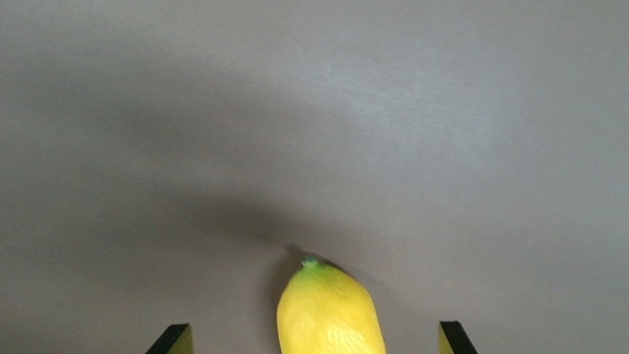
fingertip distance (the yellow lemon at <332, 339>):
6 centimeters
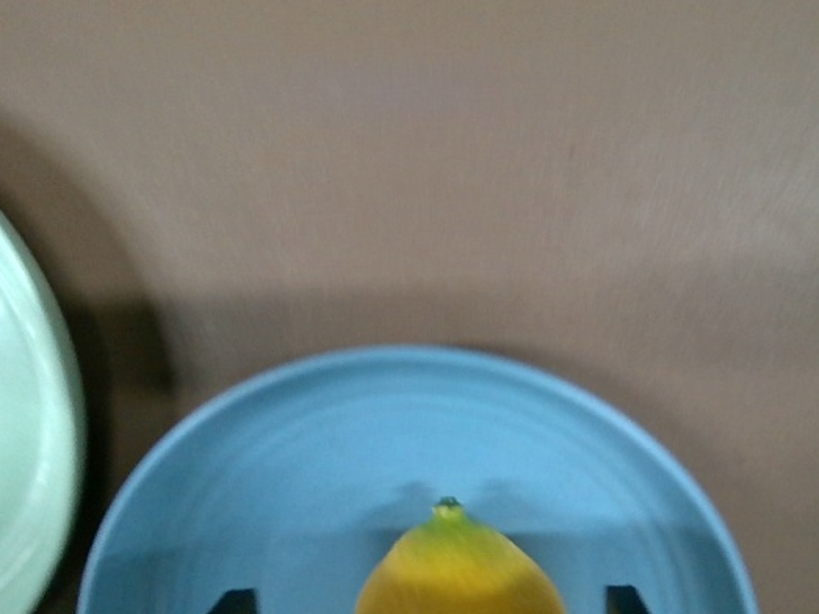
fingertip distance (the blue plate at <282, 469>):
6 centimeters
